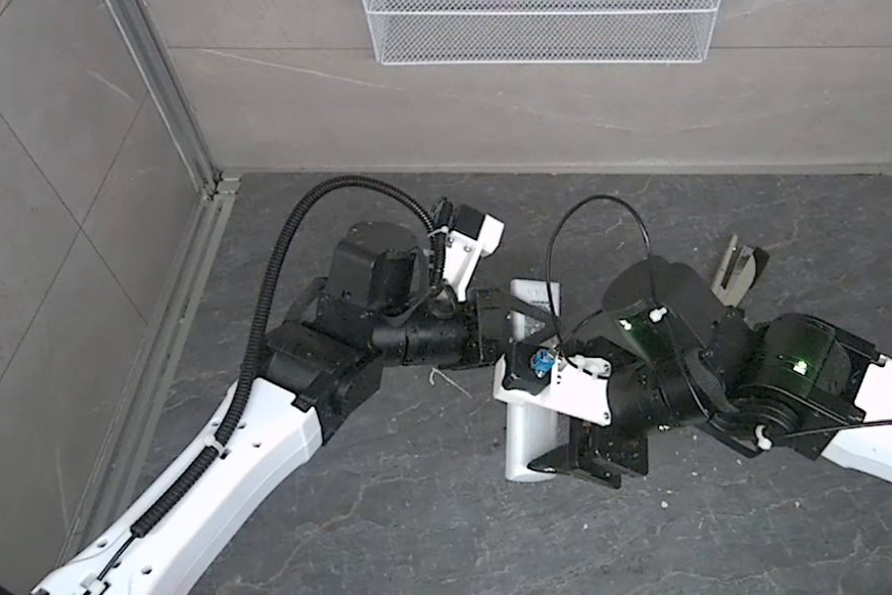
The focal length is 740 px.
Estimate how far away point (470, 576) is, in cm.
83.3
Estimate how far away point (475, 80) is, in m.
1.130
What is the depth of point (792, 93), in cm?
115.0
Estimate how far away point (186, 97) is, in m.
1.156
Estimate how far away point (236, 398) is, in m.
0.509
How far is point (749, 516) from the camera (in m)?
0.875
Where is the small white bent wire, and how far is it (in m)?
(431, 378), 0.988 m
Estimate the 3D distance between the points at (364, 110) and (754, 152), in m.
0.644
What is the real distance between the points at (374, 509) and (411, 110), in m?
0.597
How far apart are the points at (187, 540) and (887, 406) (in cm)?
42.8
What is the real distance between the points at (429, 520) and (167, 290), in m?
0.573
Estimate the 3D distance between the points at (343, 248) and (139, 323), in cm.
68.2
